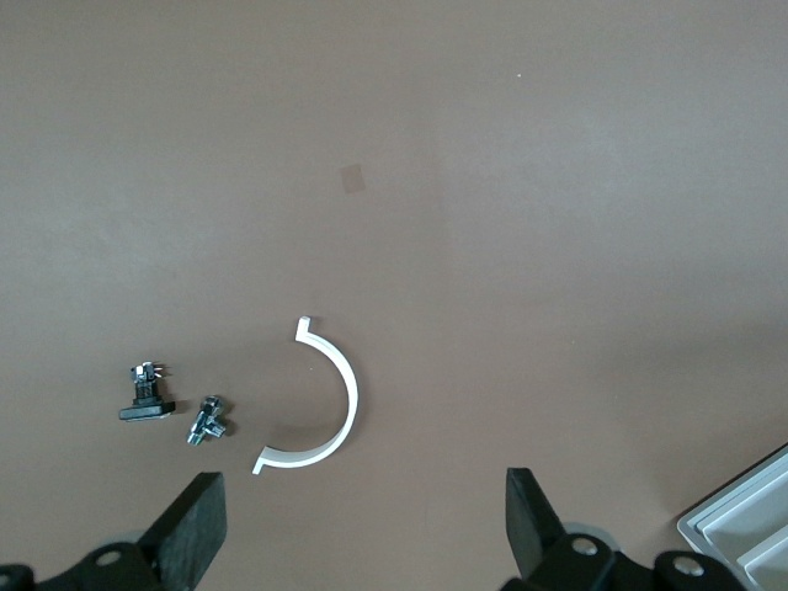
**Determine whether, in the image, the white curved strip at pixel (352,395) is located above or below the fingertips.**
In the image, the white curved strip at pixel (352,395) is above the fingertips.

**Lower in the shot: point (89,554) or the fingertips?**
Point (89,554) is lower in the shot.

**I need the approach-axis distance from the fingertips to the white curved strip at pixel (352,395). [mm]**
I'd say 370 millimetres.

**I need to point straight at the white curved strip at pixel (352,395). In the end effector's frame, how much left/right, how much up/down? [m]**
The alignment correction needed for the white curved strip at pixel (352,395) in the gripper's frame is 0.041 metres to the left and 0.078 metres down.

